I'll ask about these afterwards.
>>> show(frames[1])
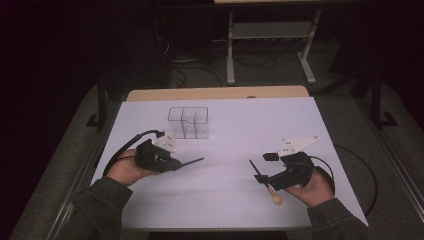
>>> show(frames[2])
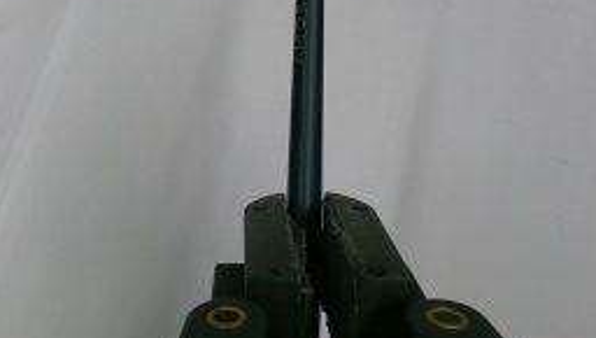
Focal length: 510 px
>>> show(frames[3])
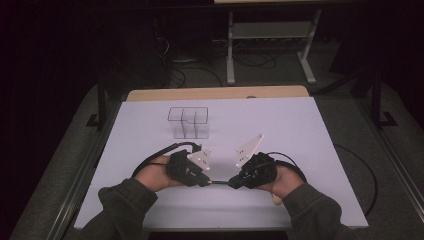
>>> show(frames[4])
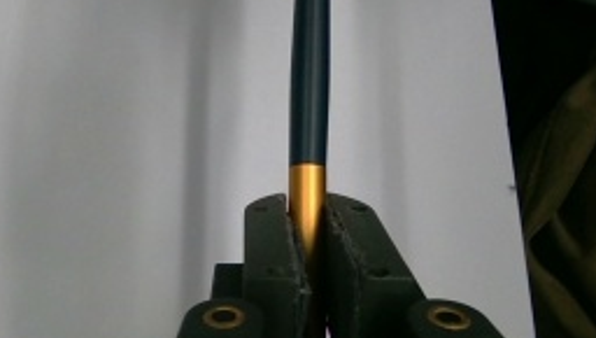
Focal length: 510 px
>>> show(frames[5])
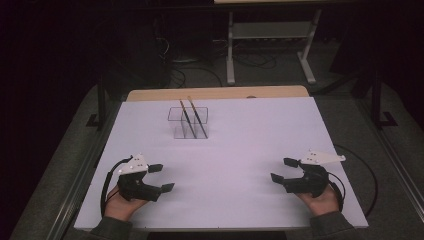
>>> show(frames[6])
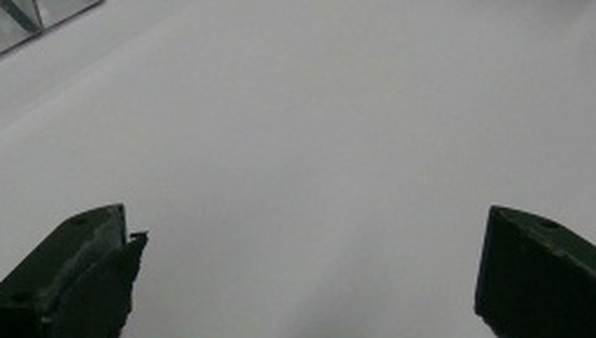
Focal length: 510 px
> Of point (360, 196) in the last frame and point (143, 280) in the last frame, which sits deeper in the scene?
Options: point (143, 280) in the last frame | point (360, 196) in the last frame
point (360, 196) in the last frame
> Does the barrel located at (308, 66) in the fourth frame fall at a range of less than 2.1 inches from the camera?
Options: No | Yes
No
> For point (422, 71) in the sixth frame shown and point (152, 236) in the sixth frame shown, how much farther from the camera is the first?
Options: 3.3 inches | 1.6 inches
3.3 inches
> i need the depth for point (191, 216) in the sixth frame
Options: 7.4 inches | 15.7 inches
7.4 inches
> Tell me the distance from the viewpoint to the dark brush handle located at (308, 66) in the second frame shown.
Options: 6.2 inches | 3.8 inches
3.8 inches
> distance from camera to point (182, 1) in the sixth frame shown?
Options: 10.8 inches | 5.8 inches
10.8 inches
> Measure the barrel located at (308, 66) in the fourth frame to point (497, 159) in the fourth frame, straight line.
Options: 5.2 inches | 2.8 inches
5.2 inches
